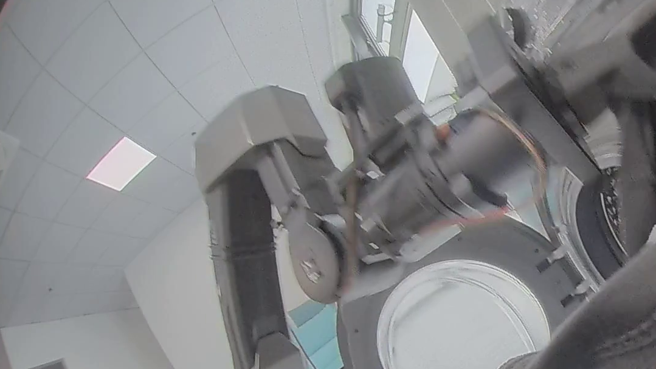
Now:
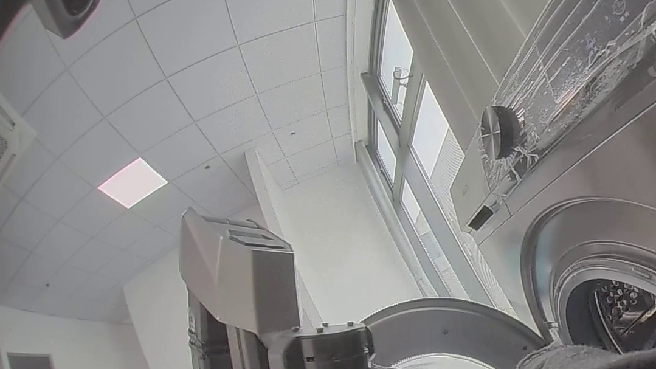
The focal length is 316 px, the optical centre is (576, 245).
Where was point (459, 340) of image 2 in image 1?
[472, 246]
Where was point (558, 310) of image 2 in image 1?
[567, 211]
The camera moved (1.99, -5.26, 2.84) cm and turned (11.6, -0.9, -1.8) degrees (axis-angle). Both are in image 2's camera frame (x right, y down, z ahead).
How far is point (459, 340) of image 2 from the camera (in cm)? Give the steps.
In image 1: (472, 246)
Lens distortion: too large to triangulate
Depth ≈ 45.9 cm
